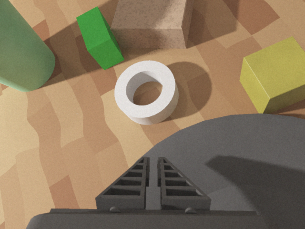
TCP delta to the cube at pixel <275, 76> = Right: 8 cm, up: 5 cm and forward: 3 cm
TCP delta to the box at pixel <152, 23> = Left: 0 cm, up: 7 cm and forward: 9 cm
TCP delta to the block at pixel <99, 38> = Left: 5 cm, up: 6 cm and forward: 9 cm
